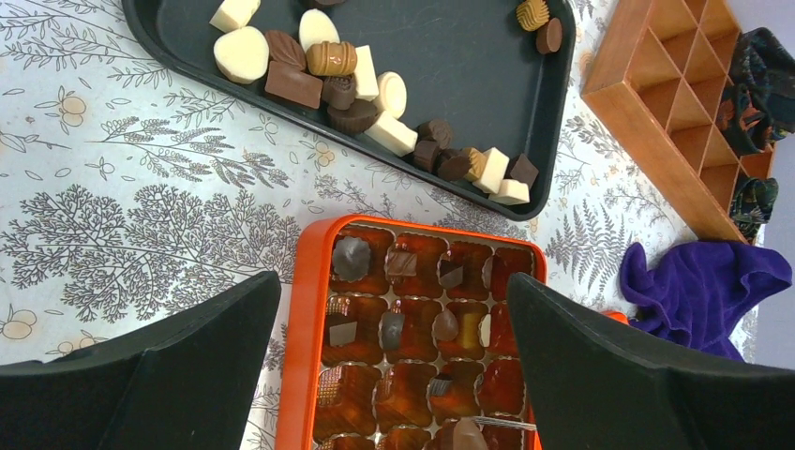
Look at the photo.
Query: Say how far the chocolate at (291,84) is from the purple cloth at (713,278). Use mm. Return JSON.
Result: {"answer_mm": 559}
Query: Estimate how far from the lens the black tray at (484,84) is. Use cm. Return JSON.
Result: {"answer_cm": 36.9}
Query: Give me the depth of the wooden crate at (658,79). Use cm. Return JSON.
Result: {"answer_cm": 47.4}
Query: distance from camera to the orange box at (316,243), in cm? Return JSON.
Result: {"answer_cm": 24.2}
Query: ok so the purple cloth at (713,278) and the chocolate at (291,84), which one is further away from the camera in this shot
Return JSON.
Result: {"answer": "purple cloth"}
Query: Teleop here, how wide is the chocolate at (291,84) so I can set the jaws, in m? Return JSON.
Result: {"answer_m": 0.020}
